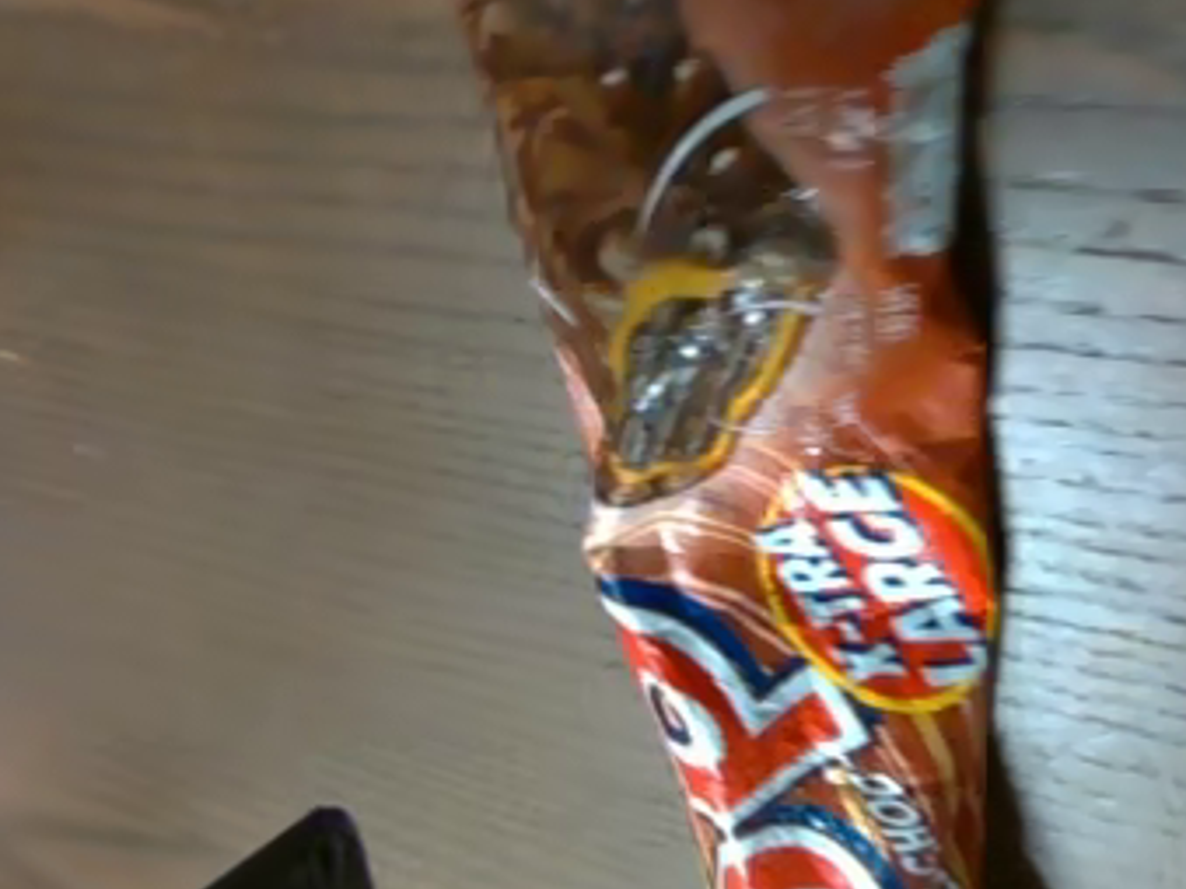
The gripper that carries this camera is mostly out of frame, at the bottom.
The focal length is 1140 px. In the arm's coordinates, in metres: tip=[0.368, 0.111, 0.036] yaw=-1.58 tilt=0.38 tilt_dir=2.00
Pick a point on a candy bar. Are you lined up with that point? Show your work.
Candy bar: at (764, 544)
Spot straight below the gripper: (851, 646)
Offset right in the picture ~ -0.009 m
Offset up in the picture ~ 0.013 m
Picture right, in the arm's axes = (cos(yaw), sin(yaw)) = (cos(-1.58), sin(-1.58)) = (-0.009, -1.000)
Picture up, in the arm's axes = (-sin(yaw), cos(yaw)) = (1.000, -0.009)
Move = offset right * picture right + offset up * picture up = -0.009 * (-0.009, -1.000) + 0.013 * (1.000, -0.009) = (0.013, 0.009) m
Target = tip + move = (0.368, 0.111) + (0.013, 0.009) = (0.381, 0.120) m
Length of the move = sqrt(0.013**2 + 0.009**2) = 0.016 m
Lined up (within 0.02 m)? 0.016 < 0.02, so yes
